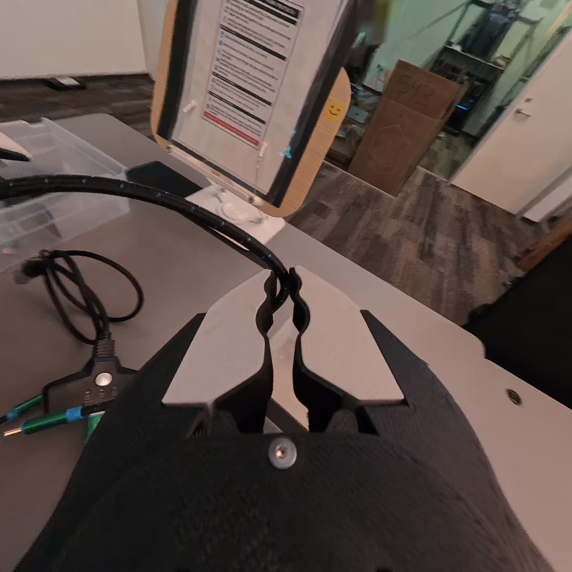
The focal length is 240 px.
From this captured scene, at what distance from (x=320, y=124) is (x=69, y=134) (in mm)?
474

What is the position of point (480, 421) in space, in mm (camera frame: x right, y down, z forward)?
(373, 260, 460)

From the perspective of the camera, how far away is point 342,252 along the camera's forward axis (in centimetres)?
178.8

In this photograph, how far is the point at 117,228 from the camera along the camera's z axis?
48.5cm

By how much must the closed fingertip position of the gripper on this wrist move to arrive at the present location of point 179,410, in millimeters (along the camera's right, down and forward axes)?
(-26, 40, -82)

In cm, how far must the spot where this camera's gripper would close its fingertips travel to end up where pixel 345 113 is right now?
32.7

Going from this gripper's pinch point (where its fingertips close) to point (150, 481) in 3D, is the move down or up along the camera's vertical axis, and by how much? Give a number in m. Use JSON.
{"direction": "down", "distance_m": 0.045}

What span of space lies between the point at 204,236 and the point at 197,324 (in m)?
0.485

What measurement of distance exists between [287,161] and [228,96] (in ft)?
0.467

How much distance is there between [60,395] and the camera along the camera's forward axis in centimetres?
25.5

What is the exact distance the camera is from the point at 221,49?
0.370m

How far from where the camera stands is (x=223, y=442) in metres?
0.052

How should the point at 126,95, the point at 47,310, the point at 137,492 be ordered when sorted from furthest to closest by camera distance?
the point at 126,95 → the point at 47,310 → the point at 137,492

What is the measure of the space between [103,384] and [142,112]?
290.7cm

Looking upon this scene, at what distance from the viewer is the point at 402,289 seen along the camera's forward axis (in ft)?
5.575

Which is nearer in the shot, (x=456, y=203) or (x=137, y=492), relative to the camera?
(x=137, y=492)

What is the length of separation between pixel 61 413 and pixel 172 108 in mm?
493

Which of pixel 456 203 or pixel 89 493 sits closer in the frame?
pixel 89 493

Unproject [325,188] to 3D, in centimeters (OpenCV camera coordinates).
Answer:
(38.1, -93.8, 231.4)

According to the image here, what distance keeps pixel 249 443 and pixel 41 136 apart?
2.348 ft

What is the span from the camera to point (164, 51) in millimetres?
407

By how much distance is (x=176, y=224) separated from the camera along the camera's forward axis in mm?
534

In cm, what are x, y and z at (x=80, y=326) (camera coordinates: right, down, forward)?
(-30.8, 6.0, 35.9)

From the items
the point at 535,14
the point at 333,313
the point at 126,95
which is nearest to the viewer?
the point at 333,313

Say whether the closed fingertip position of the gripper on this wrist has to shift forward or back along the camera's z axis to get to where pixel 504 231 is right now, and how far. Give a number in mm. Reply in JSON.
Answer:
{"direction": "forward", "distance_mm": 2640}

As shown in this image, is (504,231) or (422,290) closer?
(422,290)

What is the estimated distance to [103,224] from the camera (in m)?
0.481
